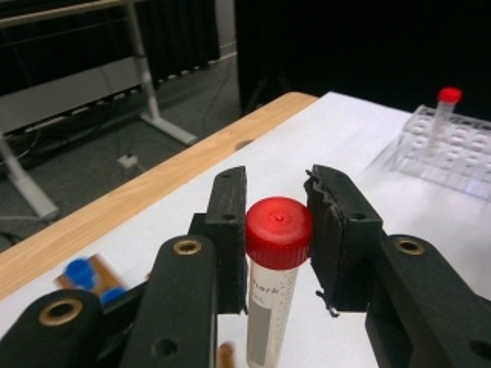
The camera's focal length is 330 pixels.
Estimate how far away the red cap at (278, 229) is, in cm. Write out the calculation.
Real size ≈ 2.1 cm
Edge pixels: (278, 197), (278, 269)
Size in pixels = 269 − 197 = 72 px
Distance from the camera = focal length × real size ÷ size in pixels = 330 × 2.1 ÷ 72 = 9.6 cm
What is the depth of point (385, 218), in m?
0.411
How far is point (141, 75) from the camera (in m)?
1.740
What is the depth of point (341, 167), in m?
0.498
